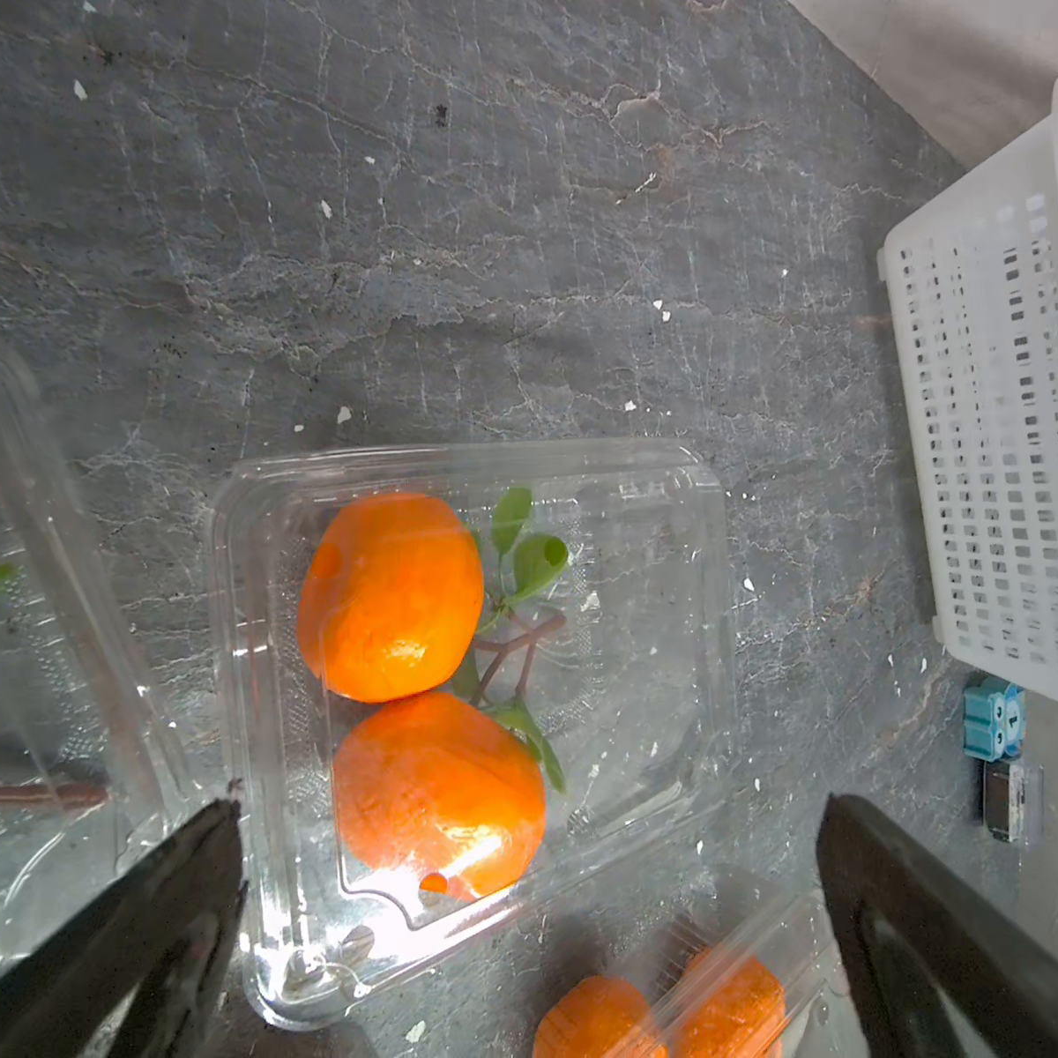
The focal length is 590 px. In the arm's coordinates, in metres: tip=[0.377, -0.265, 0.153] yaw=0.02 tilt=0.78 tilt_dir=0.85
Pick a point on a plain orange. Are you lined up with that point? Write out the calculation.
Plain orange: pixel (393, 585)
Going straight down, the gripper lands at: (363, 717)
Error right in the picture ≈ 0.005 m
Error up in the picture ≈ 0.035 m
Picture right, in the arm's axes = (cos(yaw), sin(yaw)) = (cos(0.02), sin(0.02)) = (1.000, 0.020)
Picture up, in the arm's axes = (-sin(yaw), cos(yaw)) = (-0.020, 1.000)
Move = error right × picture right + error up × picture up = 0.005 × (1.000, 0.020) + 0.035 × (-0.020, 1.000) = (0.004, 0.035) m
New position = tip + move = (0.377, -0.265) + (0.004, 0.035) = (0.381, -0.230) m
Length of the move = √(0.004² + 0.035²) = 0.035 m
Lined up (within 0.02 m)? 0.035 ≥ 0.02, so no
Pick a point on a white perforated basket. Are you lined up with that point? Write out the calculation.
White perforated basket: pixel (1028, 266)
Going straight down, the gripper lands at: (363, 717)
Error right in the picture ≈ 0.356 m
Error up in the picture ≈ 0.192 m
Picture right, in the arm's axes = (cos(yaw), sin(yaw)) = (cos(0.02), sin(0.02)) = (1.000, 0.020)
Picture up, in the arm's axes = (-sin(yaw), cos(yaw)) = (-0.020, 1.000)
Move = error right × picture right + error up × picture up = 0.356 × (1.000, 0.020) + 0.192 × (-0.020, 1.000) = (0.352, 0.199) m
New position = tip + move = (0.377, -0.265) + (0.352, 0.199) = (0.729, -0.066) m
Length of the move = √(0.352² + 0.199²) = 0.404 m
Lined up (within 0.02 m)? 0.404 ≥ 0.02, so no
